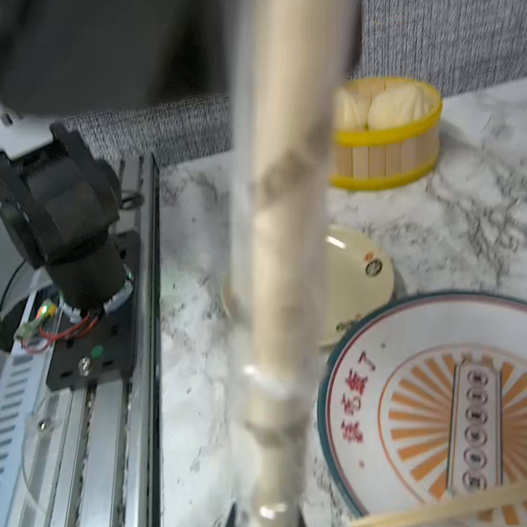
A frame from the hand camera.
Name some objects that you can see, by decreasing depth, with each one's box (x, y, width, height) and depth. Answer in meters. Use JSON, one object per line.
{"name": "white steamed bun", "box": [367, 82, 64, 48], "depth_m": 0.499}
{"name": "yellow bamboo steamer", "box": [330, 77, 112, 114], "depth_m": 0.491}
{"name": "small cream plate", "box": [221, 225, 174, 122], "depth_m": 0.395}

